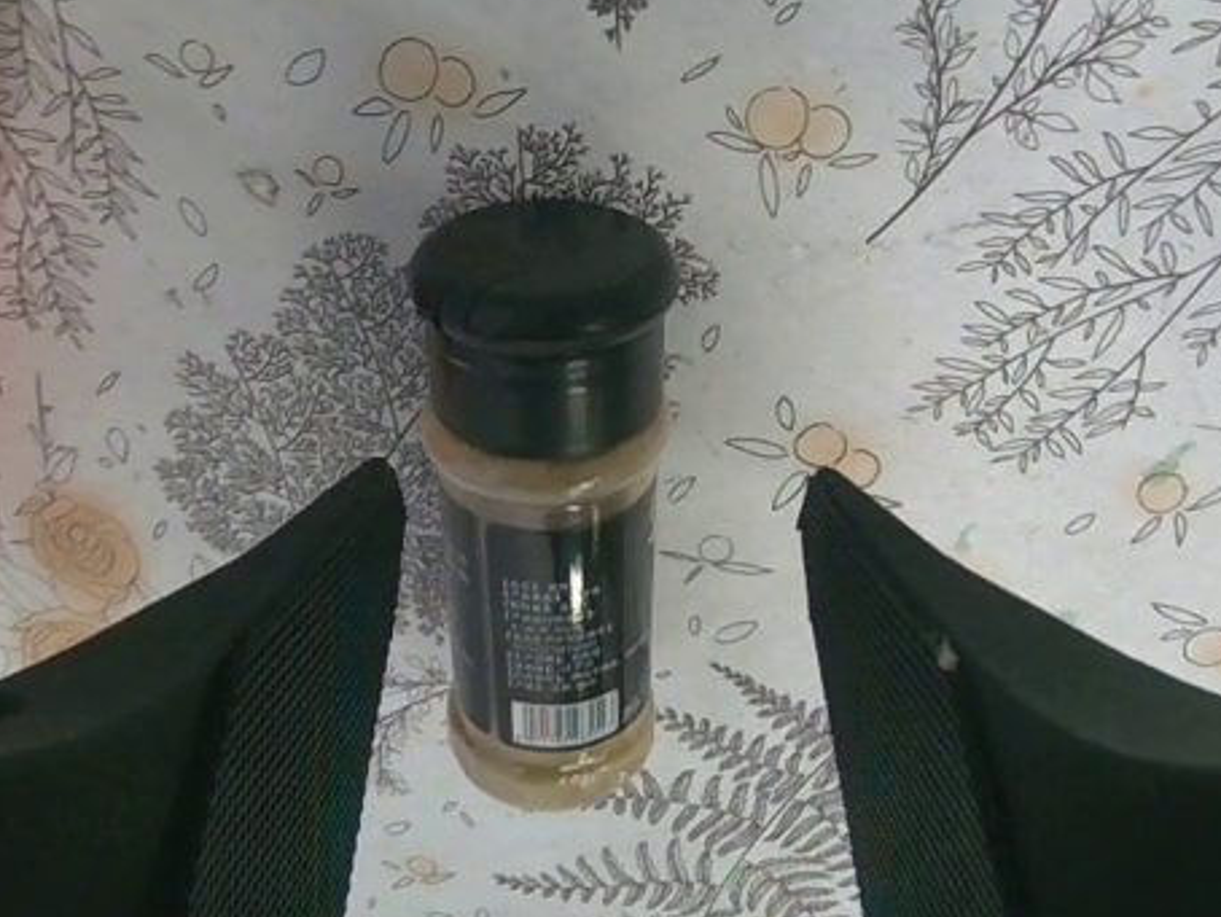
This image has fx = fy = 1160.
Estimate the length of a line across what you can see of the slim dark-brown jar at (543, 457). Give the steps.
Real size ≈ 10.5 cm
Endpoints: (543, 200), (543, 808)
Apparent size = 808 - 200 = 608 px
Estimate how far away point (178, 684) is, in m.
0.08
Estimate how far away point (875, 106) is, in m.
0.18
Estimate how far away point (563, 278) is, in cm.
16.5
